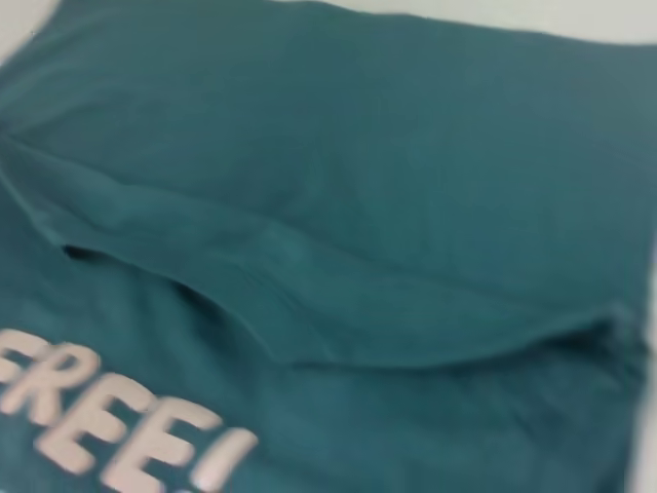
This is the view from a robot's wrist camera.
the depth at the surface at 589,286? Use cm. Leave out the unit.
32.7
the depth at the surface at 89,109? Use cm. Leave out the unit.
46.4
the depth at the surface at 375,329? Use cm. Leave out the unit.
31.7
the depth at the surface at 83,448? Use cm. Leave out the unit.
30.4
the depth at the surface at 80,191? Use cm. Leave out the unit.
40.8
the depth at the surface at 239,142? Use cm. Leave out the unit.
42.6
